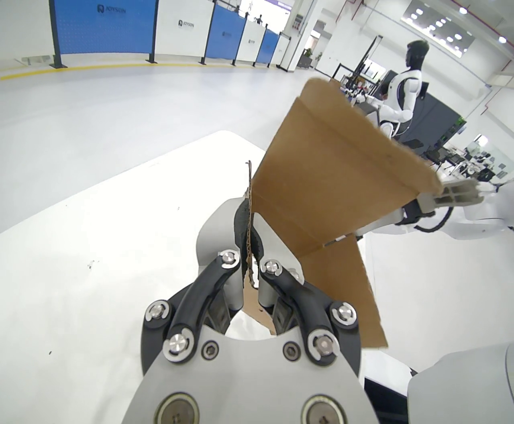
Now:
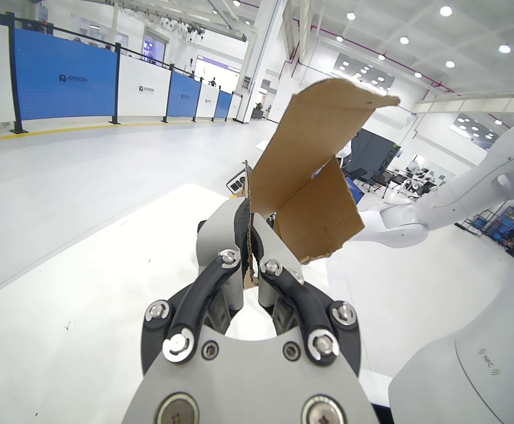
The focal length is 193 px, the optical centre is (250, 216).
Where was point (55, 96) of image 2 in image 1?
[93, 29]
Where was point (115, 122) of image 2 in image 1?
[152, 60]
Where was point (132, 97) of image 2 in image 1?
[170, 32]
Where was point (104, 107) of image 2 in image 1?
[142, 43]
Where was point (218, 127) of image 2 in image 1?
[259, 73]
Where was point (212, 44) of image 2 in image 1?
out of view
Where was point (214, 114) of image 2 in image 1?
[256, 58]
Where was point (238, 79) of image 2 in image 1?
[288, 17]
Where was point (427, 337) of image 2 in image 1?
[442, 330]
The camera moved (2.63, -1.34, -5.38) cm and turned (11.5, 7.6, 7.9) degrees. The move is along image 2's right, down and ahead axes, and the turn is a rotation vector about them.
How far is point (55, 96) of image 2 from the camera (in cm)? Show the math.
In image 1: (93, 29)
Lens distortion: too large to triangulate
Depth ≈ 200.2 cm
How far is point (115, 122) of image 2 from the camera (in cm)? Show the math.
In image 1: (152, 60)
Lens distortion: too large to triangulate
Depth ≈ 300.1 cm
